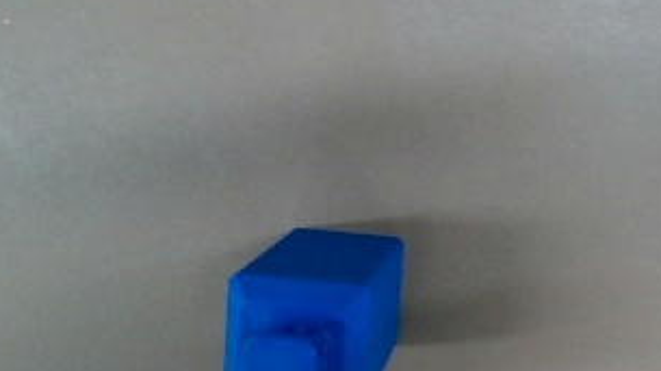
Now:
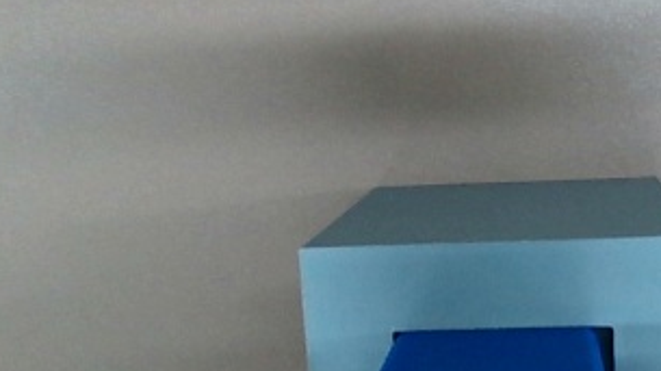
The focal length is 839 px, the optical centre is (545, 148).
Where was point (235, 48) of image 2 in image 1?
out of view
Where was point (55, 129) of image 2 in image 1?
out of view
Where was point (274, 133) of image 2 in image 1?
out of view
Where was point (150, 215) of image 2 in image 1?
out of view
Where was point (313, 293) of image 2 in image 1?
out of view
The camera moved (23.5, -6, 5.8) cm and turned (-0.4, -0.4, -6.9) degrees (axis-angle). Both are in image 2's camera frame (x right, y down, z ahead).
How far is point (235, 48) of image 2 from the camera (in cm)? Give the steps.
Same point in image 1: out of view, so can't triangulate
Depth by eye ≈ 26.0 cm
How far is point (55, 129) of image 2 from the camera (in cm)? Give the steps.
Same point in image 1: out of view, so can't triangulate
Depth by eye ≈ 26.4 cm
